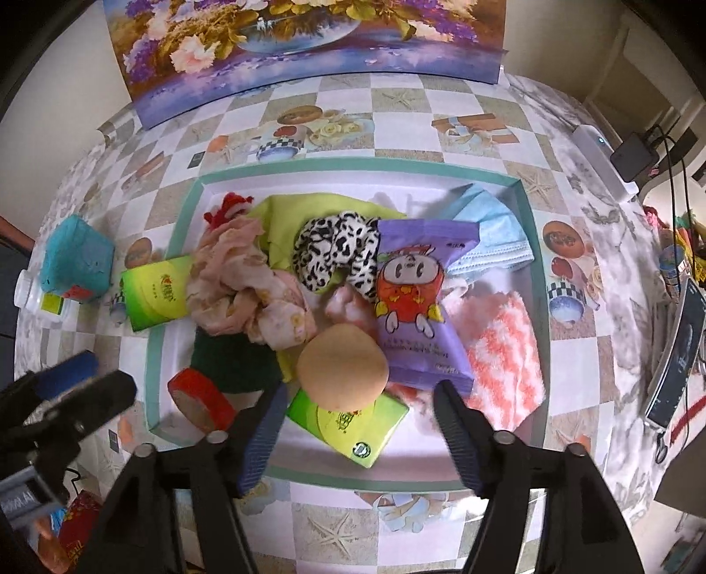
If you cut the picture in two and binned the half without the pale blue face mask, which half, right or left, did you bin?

Left

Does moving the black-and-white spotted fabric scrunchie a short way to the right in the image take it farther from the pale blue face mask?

No

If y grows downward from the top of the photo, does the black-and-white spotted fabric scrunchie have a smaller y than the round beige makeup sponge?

Yes

